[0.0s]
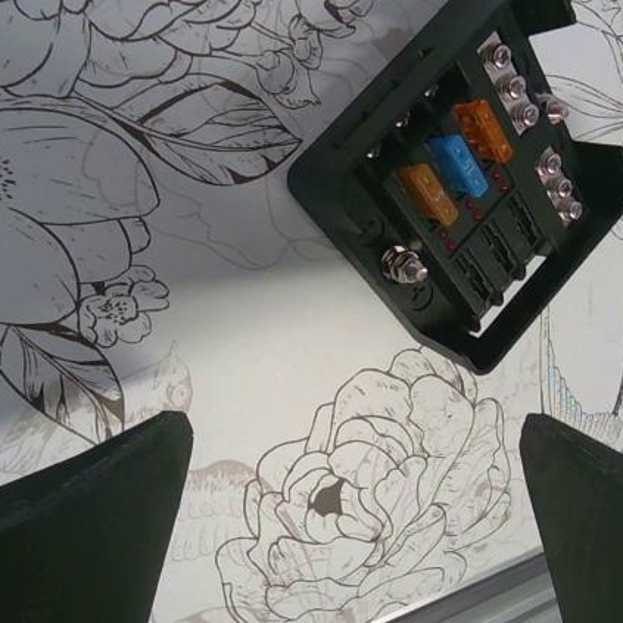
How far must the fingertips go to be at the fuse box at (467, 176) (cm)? 7.6 cm
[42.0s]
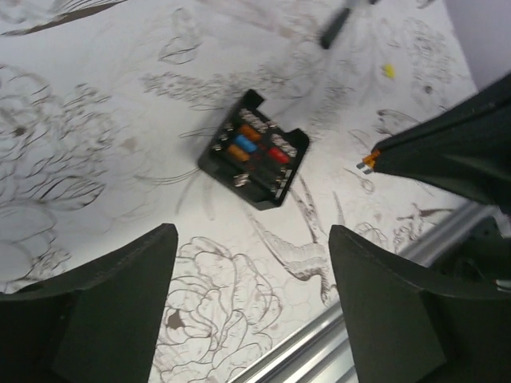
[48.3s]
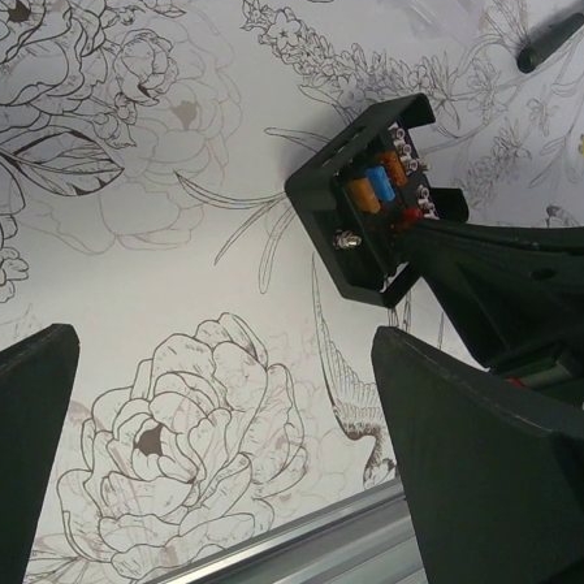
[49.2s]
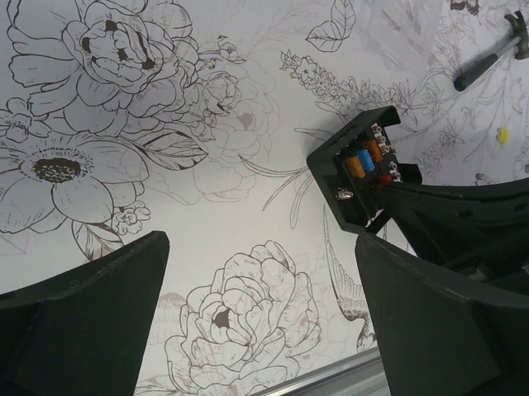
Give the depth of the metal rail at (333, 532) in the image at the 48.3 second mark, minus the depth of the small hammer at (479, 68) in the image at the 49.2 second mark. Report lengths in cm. -6.5 cm
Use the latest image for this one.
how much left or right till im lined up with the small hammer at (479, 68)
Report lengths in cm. right: 26.3 cm
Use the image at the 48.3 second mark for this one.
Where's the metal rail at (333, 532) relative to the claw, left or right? right
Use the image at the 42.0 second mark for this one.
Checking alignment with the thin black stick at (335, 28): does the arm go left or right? right
